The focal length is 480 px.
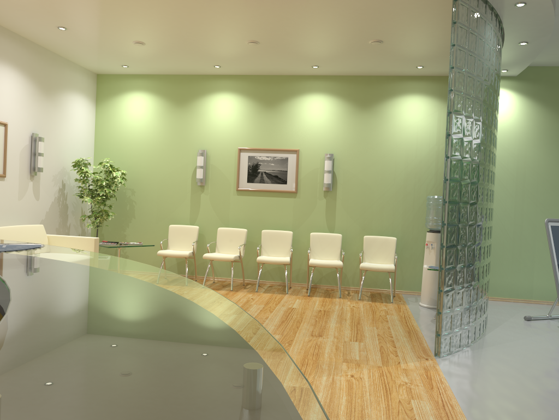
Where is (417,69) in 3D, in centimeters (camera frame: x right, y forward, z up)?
(201, 705, 205)

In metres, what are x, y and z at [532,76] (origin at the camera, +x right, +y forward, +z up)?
(3.74, 7.15, 1.96)

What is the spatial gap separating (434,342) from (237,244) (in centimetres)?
360

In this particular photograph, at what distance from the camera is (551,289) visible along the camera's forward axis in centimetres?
714

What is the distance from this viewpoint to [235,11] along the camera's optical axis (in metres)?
5.19

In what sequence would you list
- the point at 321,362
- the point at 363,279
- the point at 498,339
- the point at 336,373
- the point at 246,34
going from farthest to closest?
the point at 363,279 → the point at 246,34 → the point at 498,339 → the point at 321,362 → the point at 336,373

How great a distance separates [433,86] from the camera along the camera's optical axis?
24.2 ft

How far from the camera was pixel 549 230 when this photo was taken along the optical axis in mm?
5766

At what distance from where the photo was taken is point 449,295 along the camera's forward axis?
174 inches

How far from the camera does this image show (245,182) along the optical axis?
7.84m

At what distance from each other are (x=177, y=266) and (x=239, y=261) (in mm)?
1257

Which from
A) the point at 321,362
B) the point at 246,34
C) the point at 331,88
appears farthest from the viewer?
the point at 331,88

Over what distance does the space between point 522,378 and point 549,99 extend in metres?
4.81

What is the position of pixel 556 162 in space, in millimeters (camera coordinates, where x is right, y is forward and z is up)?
(4072, 7115, 694)

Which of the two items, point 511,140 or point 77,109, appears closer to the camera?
point 511,140

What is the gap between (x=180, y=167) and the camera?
26.3 feet

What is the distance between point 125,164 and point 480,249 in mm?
5782

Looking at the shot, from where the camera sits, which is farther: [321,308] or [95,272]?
[321,308]

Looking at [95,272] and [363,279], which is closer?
[95,272]

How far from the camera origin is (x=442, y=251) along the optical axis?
14.3 ft

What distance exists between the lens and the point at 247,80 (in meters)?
7.82

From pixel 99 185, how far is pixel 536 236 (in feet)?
21.8

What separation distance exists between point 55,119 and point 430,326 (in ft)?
19.4
